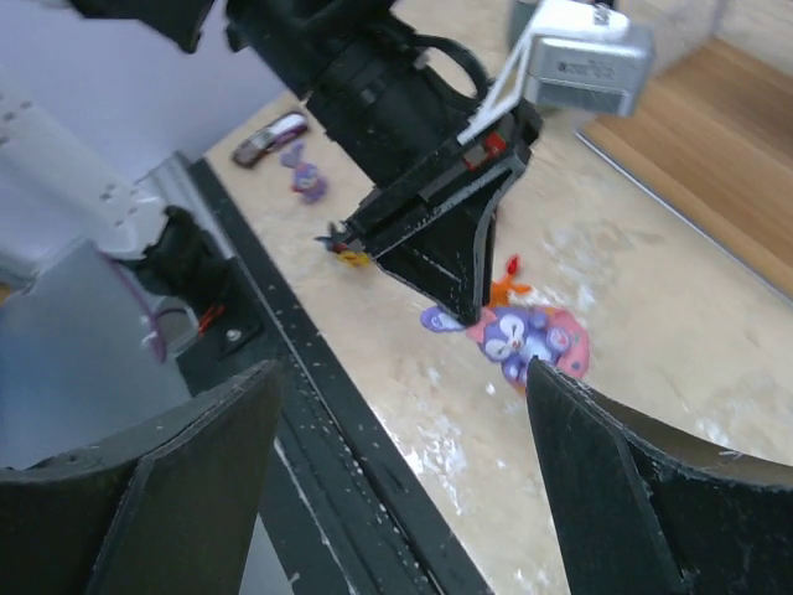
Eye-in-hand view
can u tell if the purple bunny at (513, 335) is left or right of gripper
Easy: right.

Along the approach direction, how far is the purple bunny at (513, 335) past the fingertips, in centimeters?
It's 9.4 centimeters.

